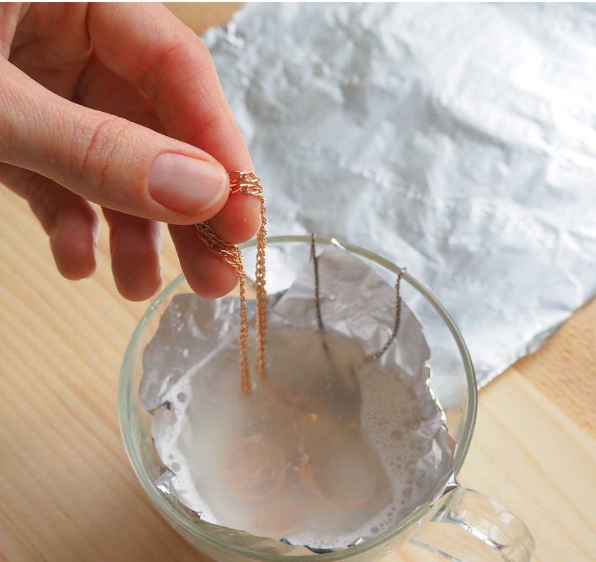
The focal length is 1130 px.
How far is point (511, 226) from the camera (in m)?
0.37
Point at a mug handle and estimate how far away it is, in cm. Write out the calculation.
Position in the image: (475, 530)
Edges: (424, 525), (533, 540)
Size in pixels = √((533 − 424)² + (540 − 525)²) = 110 px
Real size ≈ 2.6 cm
Distance = focal length × real size / size in pixels = 1130 × 2.6 / 110 = 26.7 cm
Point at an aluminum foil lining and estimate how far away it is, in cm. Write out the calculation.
Position in the image: (292, 356)
Edges: (143, 404), (441, 411)
Size in pixels = √((441 − 143)² + (411 − 404)²) = 298 px
Real size ≈ 8.0 cm
Distance = focal length × real size / size in pixels = 1130 × 8.0 / 298 = 30.3 cm
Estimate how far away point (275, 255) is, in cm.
31.7
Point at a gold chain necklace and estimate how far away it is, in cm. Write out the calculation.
Position in the image: (234, 261)
Edges: (238, 172), (249, 393)
Size in pixels = √((249 − 238)² + (393 − 172)²) = 221 px
Real size ≈ 5.7 cm
Distance = focal length × real size / size in pixels = 1130 × 5.7 / 221 = 29.1 cm
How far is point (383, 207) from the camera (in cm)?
37.7
